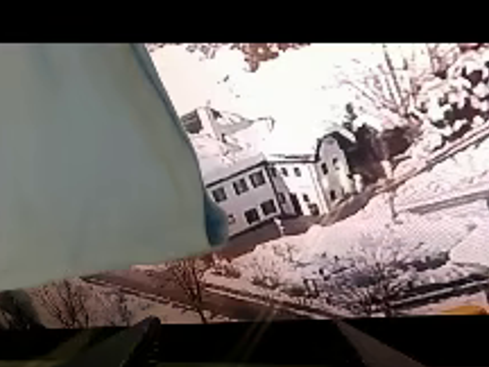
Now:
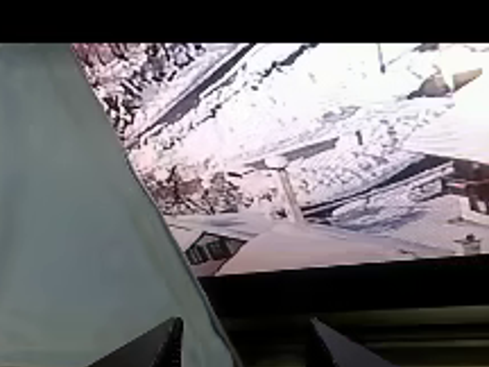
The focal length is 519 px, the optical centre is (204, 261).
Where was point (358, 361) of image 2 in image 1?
on the gripper
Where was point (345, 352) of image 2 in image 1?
on the gripper
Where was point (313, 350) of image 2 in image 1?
on the gripper
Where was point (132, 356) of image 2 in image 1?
on the gripper
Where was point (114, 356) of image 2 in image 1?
on the gripper
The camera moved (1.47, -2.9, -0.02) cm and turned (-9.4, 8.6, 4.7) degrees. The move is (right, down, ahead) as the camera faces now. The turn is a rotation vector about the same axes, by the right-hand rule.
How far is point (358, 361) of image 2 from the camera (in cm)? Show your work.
Match in image 1: it moves with the camera, so can't triangulate
Depth: about 12.8 cm
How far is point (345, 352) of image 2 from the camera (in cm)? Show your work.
Match in image 1: it moves with the camera, so can't triangulate
Depth: about 13.5 cm
